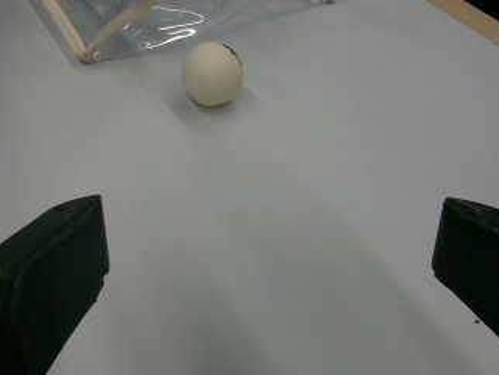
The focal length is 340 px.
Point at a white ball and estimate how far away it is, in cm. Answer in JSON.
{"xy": [212, 72], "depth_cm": 20.3}
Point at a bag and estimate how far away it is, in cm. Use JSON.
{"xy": [111, 28], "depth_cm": 23.0}
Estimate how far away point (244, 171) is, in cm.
20.4
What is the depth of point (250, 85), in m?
0.25
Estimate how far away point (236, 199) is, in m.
0.19
